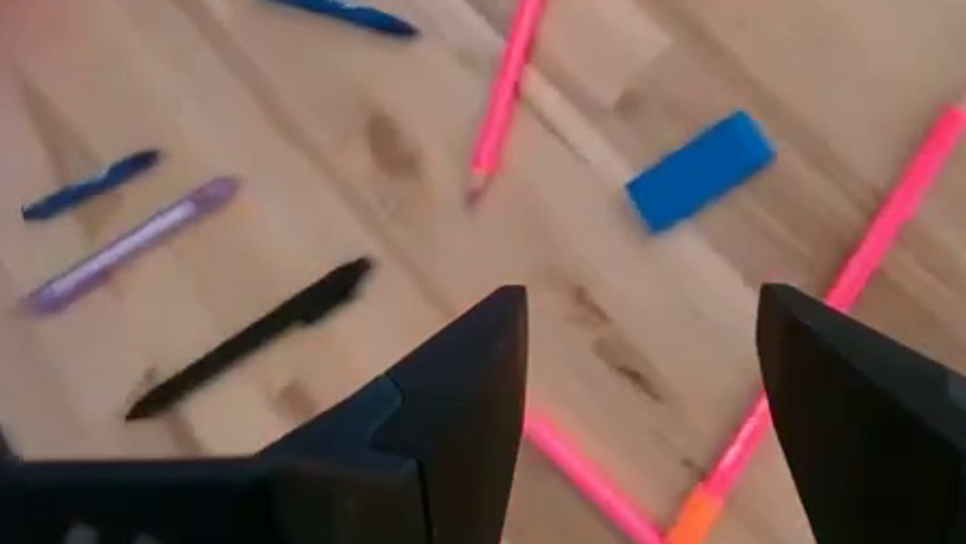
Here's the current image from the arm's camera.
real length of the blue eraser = 5.2 centimetres
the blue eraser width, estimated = 2.2 centimetres
